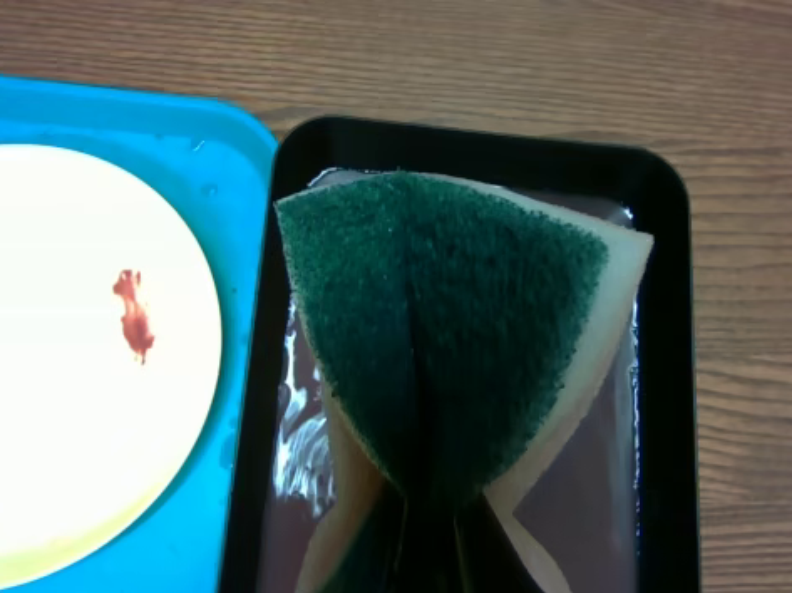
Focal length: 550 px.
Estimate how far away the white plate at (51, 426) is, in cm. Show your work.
Physical size ≈ 18.6 cm
Opposite edges: (58, 149), (58, 568)
Size in the image = 568 - 149 = 419 px
Distance = focal length × physical size / size in the image = 550 × 18.6 / 419 = 24.4 cm
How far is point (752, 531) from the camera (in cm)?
25.8
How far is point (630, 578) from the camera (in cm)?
24.7
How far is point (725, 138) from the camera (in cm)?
30.1
